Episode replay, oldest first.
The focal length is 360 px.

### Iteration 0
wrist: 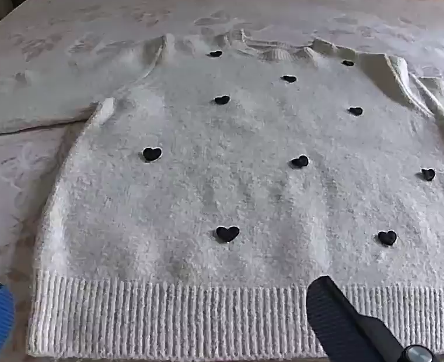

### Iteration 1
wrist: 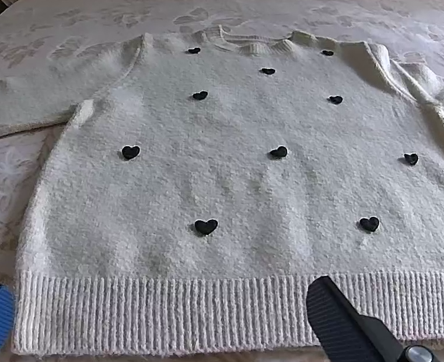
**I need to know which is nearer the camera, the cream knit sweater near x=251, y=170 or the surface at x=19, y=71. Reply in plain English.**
In the comparison between the cream knit sweater near x=251, y=170 and the surface at x=19, y=71, the closer to the camera is the cream knit sweater near x=251, y=170.

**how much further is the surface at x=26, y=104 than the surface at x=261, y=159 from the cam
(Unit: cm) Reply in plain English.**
The surface at x=26, y=104 is farther from the camera than the surface at x=261, y=159 by 6.5 cm.

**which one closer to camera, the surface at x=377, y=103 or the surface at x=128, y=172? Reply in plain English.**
Looking at the surface at x=377, y=103 and the surface at x=128, y=172, what sits nearer the lens is the surface at x=128, y=172.

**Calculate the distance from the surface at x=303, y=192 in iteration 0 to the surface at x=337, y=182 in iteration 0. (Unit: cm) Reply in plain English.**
The distance of the surface at x=303, y=192 in iteration 0 from the surface at x=337, y=182 in iteration 0 is about 4.5 cm.

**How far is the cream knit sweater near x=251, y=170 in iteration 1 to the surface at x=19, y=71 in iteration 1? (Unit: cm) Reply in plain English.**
Going straight from the cream knit sweater near x=251, y=170 in iteration 1 to the surface at x=19, y=71 in iteration 1 covers 45.1 cm.

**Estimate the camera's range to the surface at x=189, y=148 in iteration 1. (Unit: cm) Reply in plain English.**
The camera depth at the surface at x=189, y=148 in iteration 1 is 39.2 cm.

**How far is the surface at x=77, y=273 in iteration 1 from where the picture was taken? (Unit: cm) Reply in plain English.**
The distance between the lens and the surface at x=77, y=273 in iteration 1 is 27.3 cm.

